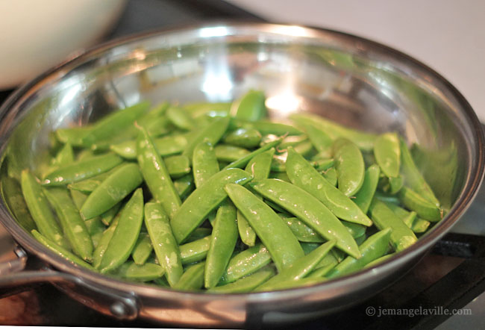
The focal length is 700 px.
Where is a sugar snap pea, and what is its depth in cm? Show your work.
Location: (307, 211)
Opposite edges: (260, 180), (358, 248)
Apparent span = √((358 − 260)² + (248 − 180)²) = 119 px
Actual span ≈ 6.8 cm
Distance from the camera = focal length × actual span ÷ apparent span = 700 × 6.8 ÷ 119 = 40.0 cm
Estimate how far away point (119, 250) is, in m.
0.39
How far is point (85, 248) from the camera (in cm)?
40.6
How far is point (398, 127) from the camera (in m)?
0.50
